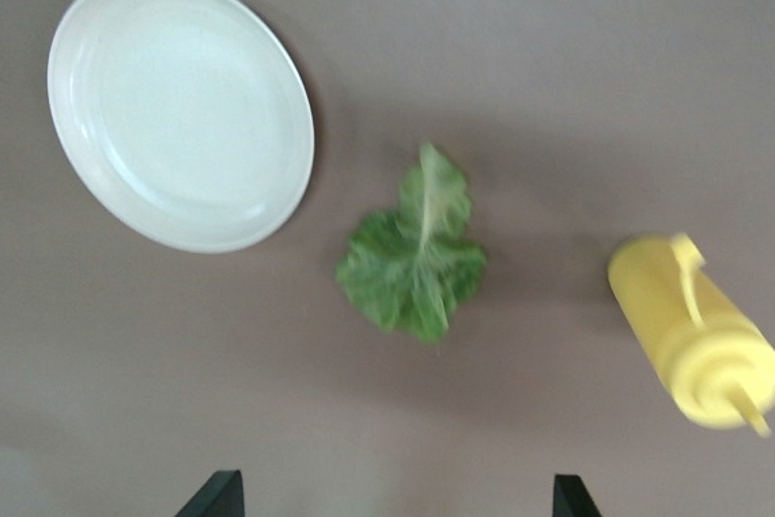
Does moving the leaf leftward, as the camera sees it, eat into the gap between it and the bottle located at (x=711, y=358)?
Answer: no
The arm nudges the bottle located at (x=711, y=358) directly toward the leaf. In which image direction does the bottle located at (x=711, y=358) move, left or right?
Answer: left
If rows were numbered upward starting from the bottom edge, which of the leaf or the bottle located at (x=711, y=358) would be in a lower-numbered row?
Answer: the bottle
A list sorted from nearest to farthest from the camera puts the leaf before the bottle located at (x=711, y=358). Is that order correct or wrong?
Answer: wrong
